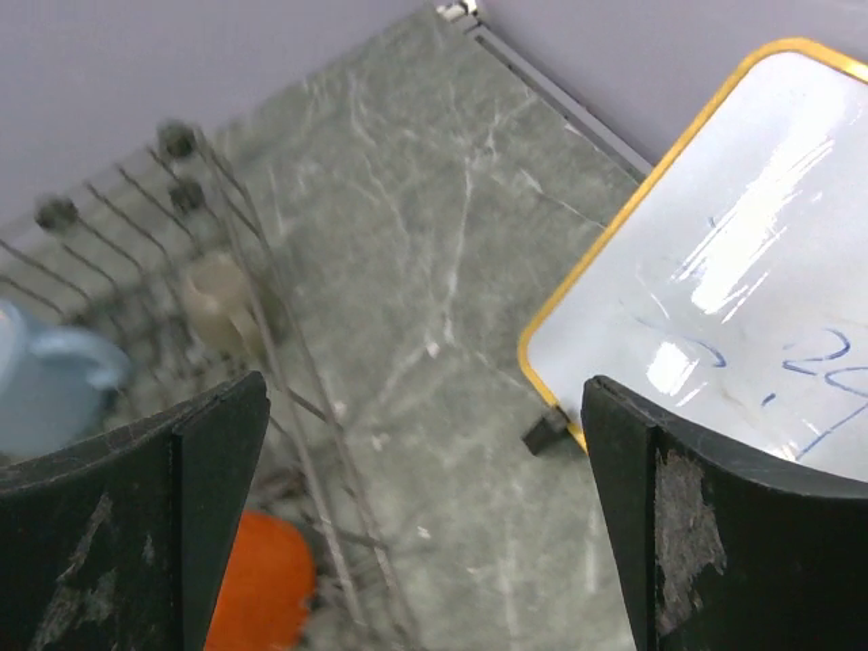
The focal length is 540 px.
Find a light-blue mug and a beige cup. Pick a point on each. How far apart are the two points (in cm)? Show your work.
Light-blue mug: at (58, 372), depth: about 38.1 cm
Beige cup: at (219, 294), depth: about 38.0 cm
Offset across the image: about 13.0 cm
Depth offset = 38.1 - 38.0 = 0.1 cm
Total distance = sqrt(offset across the image^2 + depth offset^2) = sqrt(13.0^2 + 0.1^2) = 13.0 cm
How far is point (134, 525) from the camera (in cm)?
8.3
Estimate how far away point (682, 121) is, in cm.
38.1
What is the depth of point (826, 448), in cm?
21.8
